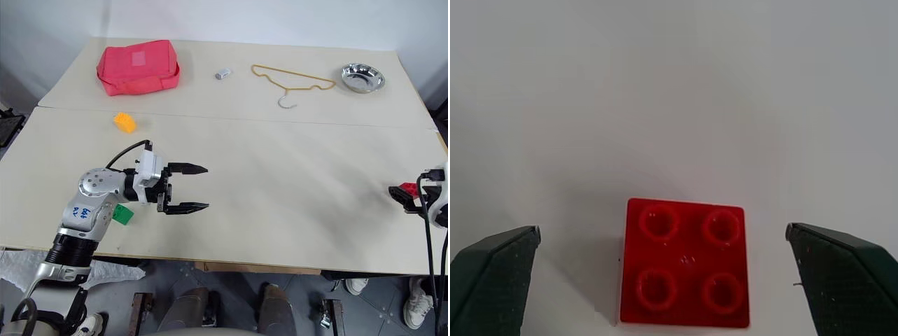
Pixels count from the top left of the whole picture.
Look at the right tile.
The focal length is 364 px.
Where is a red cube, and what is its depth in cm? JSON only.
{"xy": [683, 263], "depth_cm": 9.6}
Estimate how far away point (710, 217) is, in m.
0.100
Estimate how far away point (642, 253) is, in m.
0.097
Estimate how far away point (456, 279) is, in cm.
6.6
